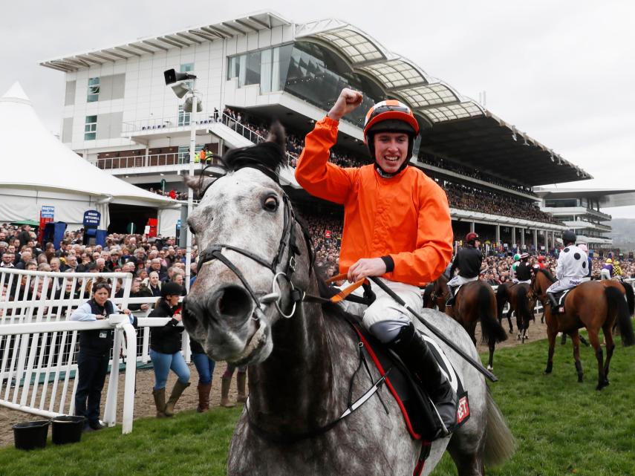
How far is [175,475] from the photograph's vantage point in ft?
13.8

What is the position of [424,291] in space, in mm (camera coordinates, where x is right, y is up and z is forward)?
(2228, -1114, 10161)

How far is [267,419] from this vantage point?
1.82 meters

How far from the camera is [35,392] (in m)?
5.57

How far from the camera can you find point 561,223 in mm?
61794

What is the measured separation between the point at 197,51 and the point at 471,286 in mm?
27965

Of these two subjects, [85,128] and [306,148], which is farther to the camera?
[85,128]

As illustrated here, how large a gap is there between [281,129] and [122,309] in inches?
197

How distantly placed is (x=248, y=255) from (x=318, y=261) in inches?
34.4

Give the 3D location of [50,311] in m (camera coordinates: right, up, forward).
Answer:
(-3.41, -0.94, 6.22)

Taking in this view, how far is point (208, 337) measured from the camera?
4.27 feet

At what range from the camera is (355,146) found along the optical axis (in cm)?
3501

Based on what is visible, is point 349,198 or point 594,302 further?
point 594,302

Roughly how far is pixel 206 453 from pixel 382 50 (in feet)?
83.8

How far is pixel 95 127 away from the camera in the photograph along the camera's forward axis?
34071 millimetres

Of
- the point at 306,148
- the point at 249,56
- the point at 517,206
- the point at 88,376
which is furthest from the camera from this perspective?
the point at 517,206

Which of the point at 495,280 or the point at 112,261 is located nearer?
the point at 112,261

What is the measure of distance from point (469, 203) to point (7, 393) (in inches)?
1486

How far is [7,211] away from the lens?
14434 mm

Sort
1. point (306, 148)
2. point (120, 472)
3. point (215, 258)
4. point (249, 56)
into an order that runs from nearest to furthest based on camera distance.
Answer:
point (215, 258)
point (306, 148)
point (120, 472)
point (249, 56)

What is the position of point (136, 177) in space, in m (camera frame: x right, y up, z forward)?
(-10.77, 3.62, 28.88)

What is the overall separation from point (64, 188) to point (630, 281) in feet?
73.1

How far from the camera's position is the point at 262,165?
6.06 feet
